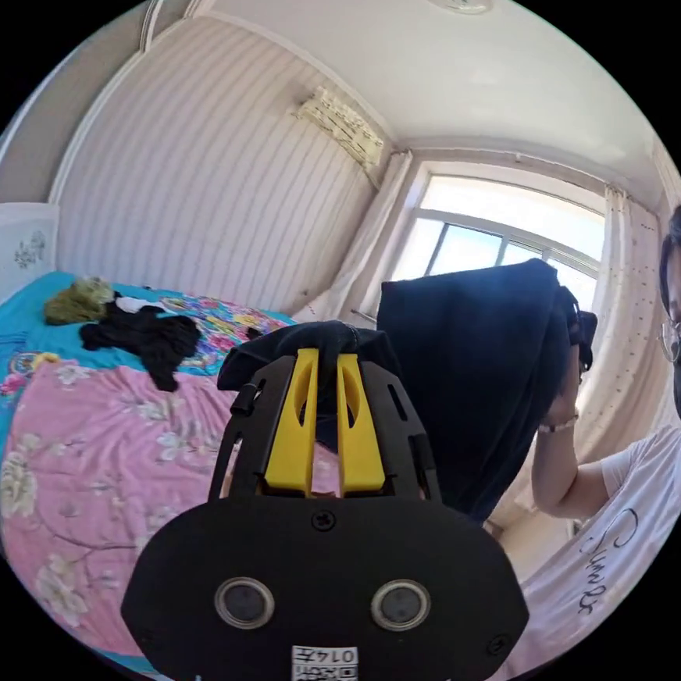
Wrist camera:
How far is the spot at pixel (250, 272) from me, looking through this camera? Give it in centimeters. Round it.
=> About 225 cm.
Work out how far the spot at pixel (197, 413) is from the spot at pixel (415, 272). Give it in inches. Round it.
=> About 105 in.
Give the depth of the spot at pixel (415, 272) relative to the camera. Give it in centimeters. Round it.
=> About 260 cm.
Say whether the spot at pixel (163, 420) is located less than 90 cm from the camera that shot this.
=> Yes.
